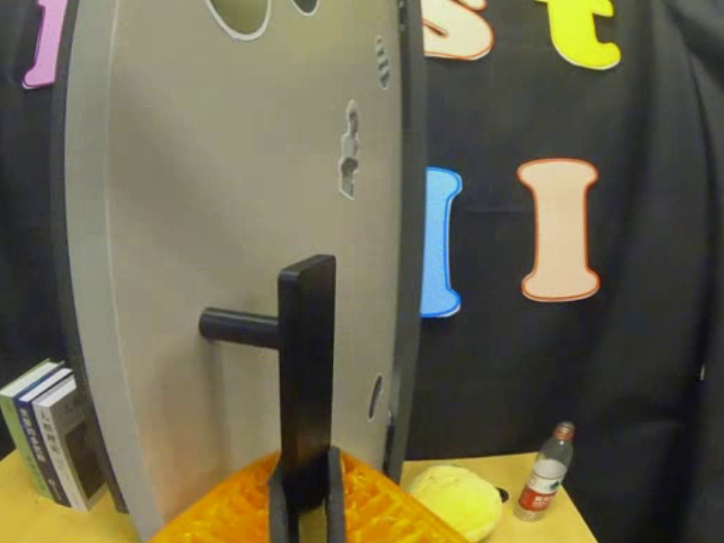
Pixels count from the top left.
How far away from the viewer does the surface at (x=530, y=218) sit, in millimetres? 738 millimetres
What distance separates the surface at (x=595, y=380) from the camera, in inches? 31 inches
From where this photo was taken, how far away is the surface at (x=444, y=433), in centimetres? 82 centimetres
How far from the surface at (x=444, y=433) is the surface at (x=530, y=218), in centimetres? 48 centimetres
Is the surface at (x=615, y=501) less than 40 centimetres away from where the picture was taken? No
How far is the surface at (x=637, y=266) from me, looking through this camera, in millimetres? 745 millimetres
